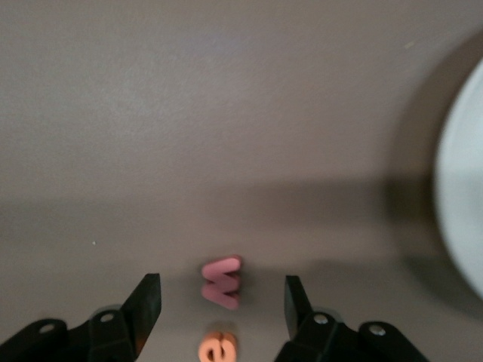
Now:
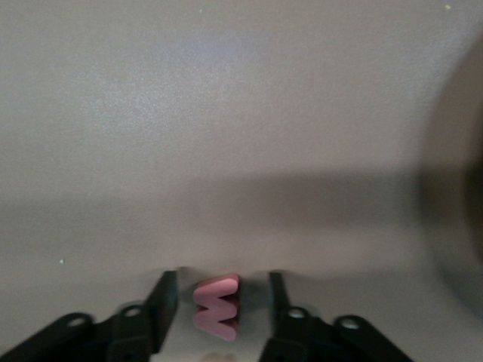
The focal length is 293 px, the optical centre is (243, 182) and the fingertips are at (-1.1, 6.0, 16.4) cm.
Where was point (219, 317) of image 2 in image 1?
[224, 290]
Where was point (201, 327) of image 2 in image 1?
[208, 297]
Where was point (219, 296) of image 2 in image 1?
[224, 272]
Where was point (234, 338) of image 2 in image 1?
[236, 308]
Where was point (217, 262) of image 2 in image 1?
[223, 245]
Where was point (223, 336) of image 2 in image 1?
[227, 305]
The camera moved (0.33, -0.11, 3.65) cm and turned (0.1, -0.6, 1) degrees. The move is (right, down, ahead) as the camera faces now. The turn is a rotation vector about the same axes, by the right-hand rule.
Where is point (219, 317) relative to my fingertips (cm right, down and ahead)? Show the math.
Match in image 1: (224, 290)
Lens distortion: small
Without the rotation = (224, 290) rotated by (-0.1, 0.6, -1) degrees = (229, 291)
Disparity in y = 291 - 317 = -26 px
Pixels from centre = 291 - 182 = 109 px
Depth = (focal length * move down - pixels from centre * move ahead) / disparity = (293 * (-0.11) - 109 * 3.65) / (-26) = (-32.23 - 397.85) / (-26) = -430.08 / (-26) = 16.5 cm
Right of the camera = (x - centre x) * depth / focal length = (219 - 243) * 16.5 / 293 = -1.4 cm
Down from the camera = (y - centre y) * depth / focal length = (317 - 182) * 16.5 / 293 = 7.6 cm
Offset = (right, down, depth) - fingertips = (-1.4, 7.6, 16.5) - (-1.1, 6.0, 16.4) = (-0.3, 1.6, 0.1) cm
Would closing now pinch that exact spot? maybe
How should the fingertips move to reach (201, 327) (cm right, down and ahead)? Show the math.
Match in image 1: (208, 297)
Lens distortion: small
Without the rotation = (208, 297) rotated by (-0.1, 0.6, -1) degrees = (213, 298)
Disparity in y = 298 - 327 = -29 px
Pixels from centre = 298 - 182 = 116 px
Depth = (focal length * move down - pixels from centre * move ahead) / disparity = (293 * (-0.11) - 116 * 3.65) / (-29) = (-32.23 - 423.4) / (-29) = -455.63 / (-29) = 15.7 cm
Right of the camera = (x - centre x) * depth / focal length = (201 - 243) * 15.7 / 293 = -2.3 cm
Down from the camera = (y - centre y) * depth / focal length = (327 - 182) * 15.7 / 293 = 7.8 cm
Offset = (right, down, depth) - fingertips = (-2.3, 7.8, 15.7) - (-1.1, 6.0, 16.4) = (-1.2, 1.8, -0.7) cm
Would closing now pinch that exact spot? maybe
